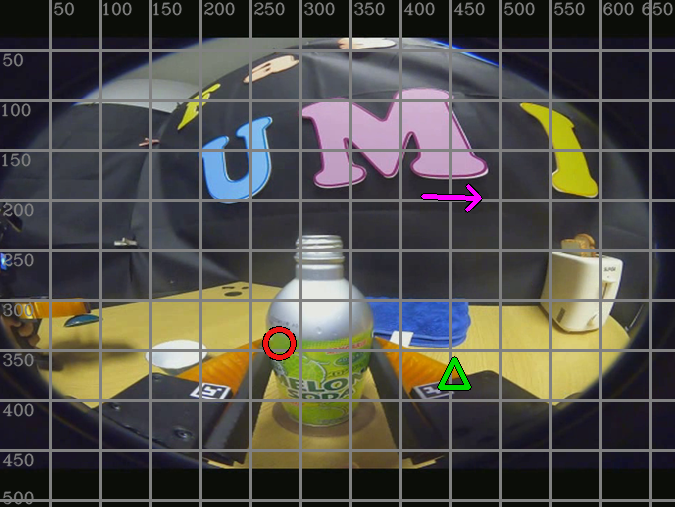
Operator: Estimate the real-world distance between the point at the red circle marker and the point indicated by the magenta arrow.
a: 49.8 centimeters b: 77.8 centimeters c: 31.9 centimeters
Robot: a
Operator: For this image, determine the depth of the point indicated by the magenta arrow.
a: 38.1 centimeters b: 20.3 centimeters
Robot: a
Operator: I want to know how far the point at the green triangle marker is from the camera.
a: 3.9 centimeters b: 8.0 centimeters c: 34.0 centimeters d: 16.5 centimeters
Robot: b
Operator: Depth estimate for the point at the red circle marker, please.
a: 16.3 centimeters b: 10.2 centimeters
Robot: b
